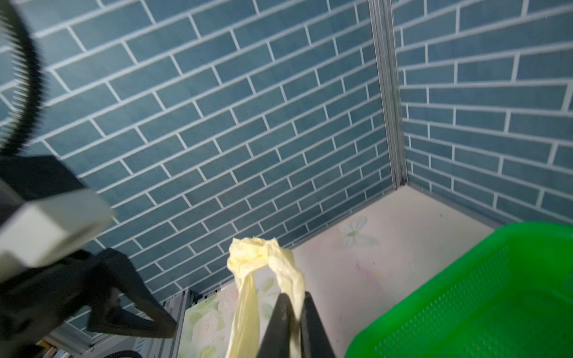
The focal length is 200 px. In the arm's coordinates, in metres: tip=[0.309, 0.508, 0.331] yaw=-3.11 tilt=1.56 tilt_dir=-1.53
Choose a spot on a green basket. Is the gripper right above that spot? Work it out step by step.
Green basket: pixel (494, 307)
Spot straight below the gripper: (289, 302)
Gap right in the picture ≈ 0.229 m
Gap up in the picture ≈ 0.130 m (as if seen from straight overhead; perspective puts the point's pixel below the landing spot)
Picture right, in the arm's axes = (cos(yaw), sin(yaw)) = (cos(-3.11), sin(-3.11)) = (-1.000, -0.032)
Picture up, in the arm's axes = (-sin(yaw), cos(yaw)) = (0.032, -1.000)
Move = gap right × picture right + gap up × picture up = 0.229 × (-1.000, -0.032) + 0.130 × (0.032, -1.000) = (-0.225, -0.137) m
Goal = tip + move = (0.309, 0.508) + (-0.225, -0.137) = (0.084, 0.371) m
Length of the move = √((-0.225)² + (-0.137)²) = 0.263 m
Lined up (within 0.02 m)? 0.263 ≥ 0.02, so no
